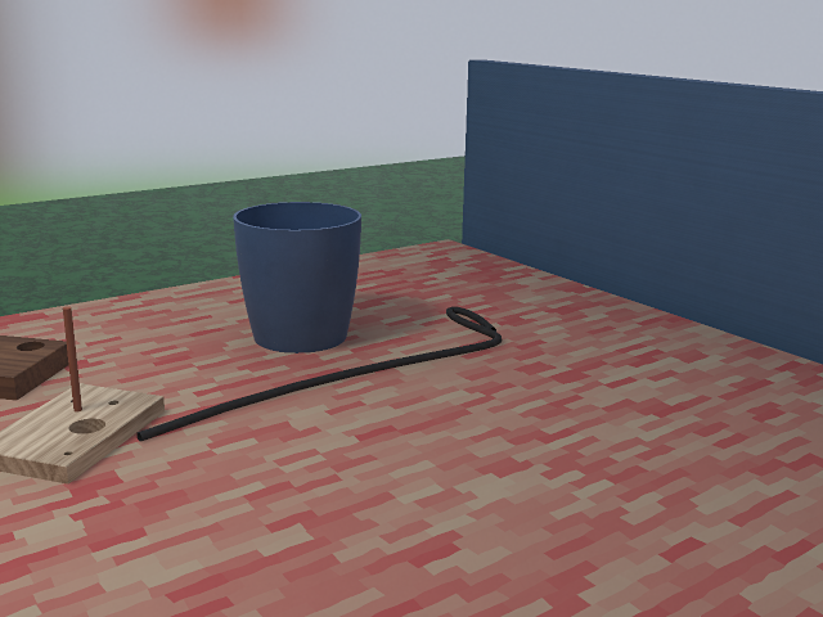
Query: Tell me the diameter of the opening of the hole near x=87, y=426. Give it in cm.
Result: 2.0
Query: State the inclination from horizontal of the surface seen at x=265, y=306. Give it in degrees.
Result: 81
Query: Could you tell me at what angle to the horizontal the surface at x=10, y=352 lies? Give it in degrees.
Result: 2
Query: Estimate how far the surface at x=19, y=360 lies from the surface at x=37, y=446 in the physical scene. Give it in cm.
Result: 12.3
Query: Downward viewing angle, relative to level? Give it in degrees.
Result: 19
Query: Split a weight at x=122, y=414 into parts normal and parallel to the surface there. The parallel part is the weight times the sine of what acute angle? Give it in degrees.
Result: 1
